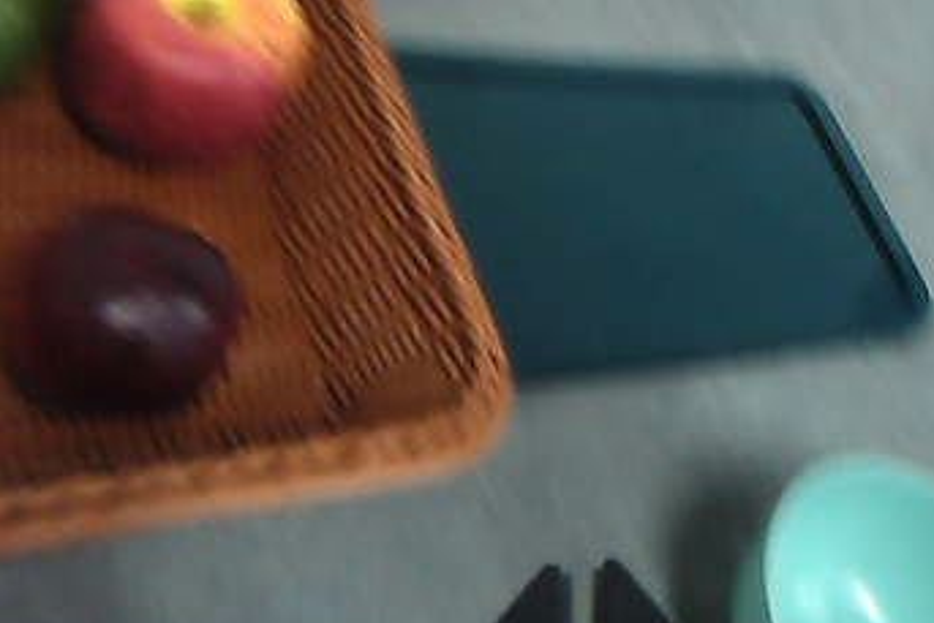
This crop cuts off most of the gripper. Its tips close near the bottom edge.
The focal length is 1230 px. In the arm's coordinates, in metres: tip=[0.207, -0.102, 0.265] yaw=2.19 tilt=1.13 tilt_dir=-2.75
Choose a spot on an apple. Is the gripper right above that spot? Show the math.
Apple: pixel (186, 47)
Where the gripper would land: below the image
Offset right in the image ≈ -0.060 m
Offset up in the image ≈ 0.244 m
Image right, in the arm's axes = (cos(yaw), sin(yaw)) = (cos(2.19), sin(2.19)) = (-0.580, 0.814)
Image up, in the arm's axes = (-sin(yaw), cos(yaw)) = (-0.814, -0.580)
Move = offset right × image right + offset up × image up = -0.060 × (-0.580, 0.814) + 0.244 × (-0.814, -0.580) = (-0.164, -0.190) m
Goal = tip + move = (0.207, -0.102) + (-0.164, -0.190) = (0.043, -0.292) m
Distance to move = √((-0.164)² + (-0.190)²) = 0.251 m
Lined up (within 0.02 m)? 0.251 ≥ 0.02, so no
